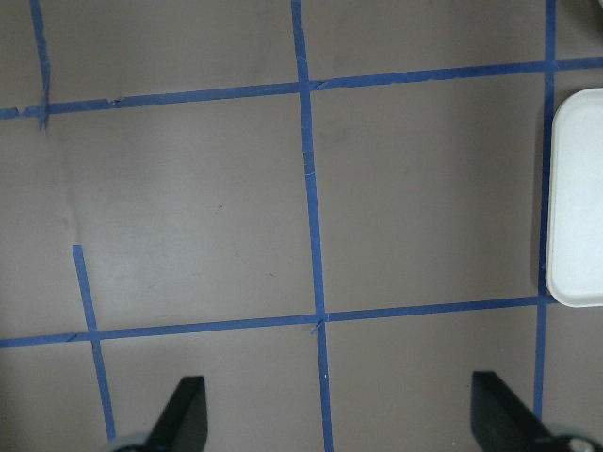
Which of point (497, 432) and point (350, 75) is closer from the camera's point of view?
point (497, 432)

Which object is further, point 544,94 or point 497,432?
point 544,94

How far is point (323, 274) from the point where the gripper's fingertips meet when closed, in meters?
0.30

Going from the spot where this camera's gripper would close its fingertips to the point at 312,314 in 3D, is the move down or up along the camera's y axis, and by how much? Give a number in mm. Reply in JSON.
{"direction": "down", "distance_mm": 38}

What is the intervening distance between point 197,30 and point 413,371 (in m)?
0.41

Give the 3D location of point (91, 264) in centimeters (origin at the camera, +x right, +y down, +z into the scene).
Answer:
(-22.0, 4.0, 45.6)

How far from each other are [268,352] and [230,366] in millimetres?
46

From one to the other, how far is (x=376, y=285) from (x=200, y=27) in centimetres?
30.9

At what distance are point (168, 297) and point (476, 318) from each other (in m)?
0.33

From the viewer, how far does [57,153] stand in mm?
433

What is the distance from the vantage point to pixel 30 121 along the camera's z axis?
42.7 cm

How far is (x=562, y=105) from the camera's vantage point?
422 millimetres

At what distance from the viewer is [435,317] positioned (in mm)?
470

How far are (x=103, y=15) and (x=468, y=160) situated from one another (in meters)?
0.38

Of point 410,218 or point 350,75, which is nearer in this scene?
point 350,75

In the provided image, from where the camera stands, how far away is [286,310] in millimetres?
468

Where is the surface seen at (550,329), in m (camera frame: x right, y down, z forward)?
(0.268, 0.112, 0.474)

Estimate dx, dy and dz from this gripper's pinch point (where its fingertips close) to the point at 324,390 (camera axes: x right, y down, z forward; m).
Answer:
(0.012, 0.125, 0.326)

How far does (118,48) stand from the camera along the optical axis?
41.5 cm

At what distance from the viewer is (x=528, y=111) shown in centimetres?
42.9

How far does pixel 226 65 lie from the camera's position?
41.9cm

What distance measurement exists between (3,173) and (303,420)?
1.343ft

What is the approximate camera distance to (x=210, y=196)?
17.45 inches

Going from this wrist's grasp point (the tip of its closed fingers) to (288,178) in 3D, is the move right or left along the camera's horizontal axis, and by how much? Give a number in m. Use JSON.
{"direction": "left", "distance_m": 0.027}

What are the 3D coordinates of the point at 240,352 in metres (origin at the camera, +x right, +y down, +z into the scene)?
(-0.068, 0.138, 0.477)
